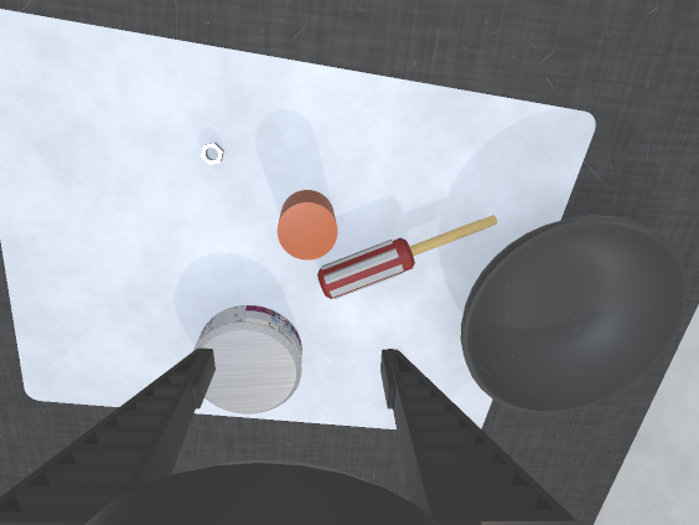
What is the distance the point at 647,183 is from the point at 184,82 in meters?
0.340

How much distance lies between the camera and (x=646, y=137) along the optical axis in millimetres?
306

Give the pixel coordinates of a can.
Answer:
[252, 359]

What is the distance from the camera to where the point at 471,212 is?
0.313 m

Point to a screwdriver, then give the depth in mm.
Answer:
[384, 261], 294 mm

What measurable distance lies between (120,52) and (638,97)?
1.134ft

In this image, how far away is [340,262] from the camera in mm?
302

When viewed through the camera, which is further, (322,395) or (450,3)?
(322,395)

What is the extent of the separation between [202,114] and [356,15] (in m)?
0.116

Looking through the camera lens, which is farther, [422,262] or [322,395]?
[322,395]

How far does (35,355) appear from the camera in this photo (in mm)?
323

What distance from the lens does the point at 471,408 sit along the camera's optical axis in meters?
0.386

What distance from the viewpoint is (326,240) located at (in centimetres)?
27.1

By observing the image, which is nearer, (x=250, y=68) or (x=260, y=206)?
(x=250, y=68)

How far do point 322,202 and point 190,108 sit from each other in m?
0.107

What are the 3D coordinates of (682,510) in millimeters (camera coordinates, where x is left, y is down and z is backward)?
(-432, 323, -551)

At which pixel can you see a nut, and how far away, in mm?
(206, 155), 274 mm

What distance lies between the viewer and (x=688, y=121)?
304 mm

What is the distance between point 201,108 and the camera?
0.267m

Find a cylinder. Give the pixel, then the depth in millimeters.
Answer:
[307,225], 265 millimeters

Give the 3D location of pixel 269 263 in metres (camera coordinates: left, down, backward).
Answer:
(0.062, 0.001, -0.313)
